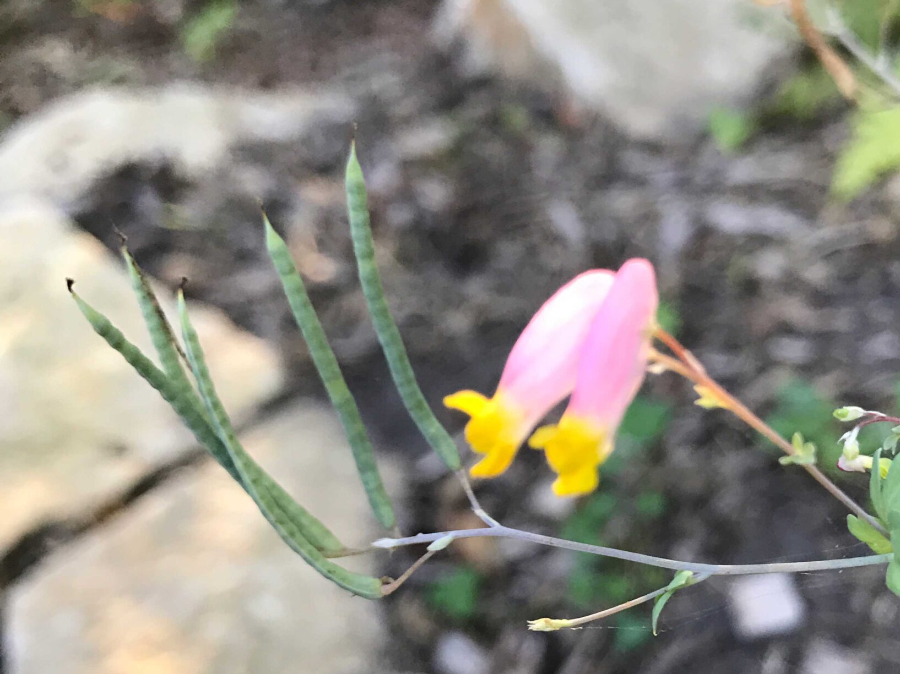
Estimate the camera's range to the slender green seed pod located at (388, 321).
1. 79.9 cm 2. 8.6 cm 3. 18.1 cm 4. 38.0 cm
2.
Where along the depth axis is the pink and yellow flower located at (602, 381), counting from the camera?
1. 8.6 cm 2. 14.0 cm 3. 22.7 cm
1.
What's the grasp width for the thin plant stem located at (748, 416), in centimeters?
0.1 cm
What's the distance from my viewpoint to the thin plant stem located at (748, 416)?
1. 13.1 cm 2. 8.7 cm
2.
